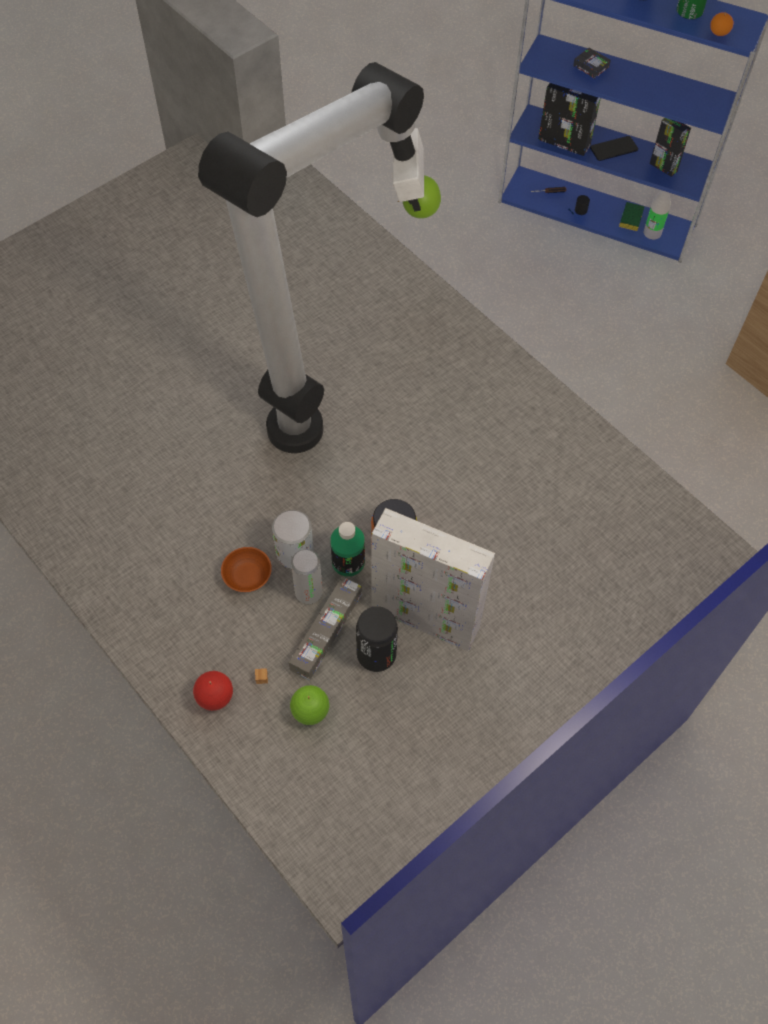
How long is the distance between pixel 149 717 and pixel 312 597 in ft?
3.270

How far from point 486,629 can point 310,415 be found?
552mm

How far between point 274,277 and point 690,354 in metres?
2.028

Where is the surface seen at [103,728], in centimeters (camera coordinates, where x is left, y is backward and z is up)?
(72.8, -288.2, -56.2)

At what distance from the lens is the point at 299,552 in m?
2.038

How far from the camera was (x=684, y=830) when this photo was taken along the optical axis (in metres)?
2.767

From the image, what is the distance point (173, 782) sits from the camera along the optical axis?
9.231 ft

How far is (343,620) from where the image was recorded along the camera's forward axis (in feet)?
6.877

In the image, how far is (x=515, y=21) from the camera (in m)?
4.307

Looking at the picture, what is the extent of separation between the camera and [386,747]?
1.995 m

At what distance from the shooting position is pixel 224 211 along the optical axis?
2642mm

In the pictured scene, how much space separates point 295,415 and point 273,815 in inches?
29.75

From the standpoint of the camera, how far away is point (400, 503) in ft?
6.895

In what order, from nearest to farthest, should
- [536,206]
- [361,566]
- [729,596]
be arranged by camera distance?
[729,596] < [361,566] < [536,206]

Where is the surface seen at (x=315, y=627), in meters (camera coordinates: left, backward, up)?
(0.127, -2.067, -0.215)

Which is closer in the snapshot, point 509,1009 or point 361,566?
point 361,566

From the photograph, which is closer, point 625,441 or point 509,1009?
point 625,441
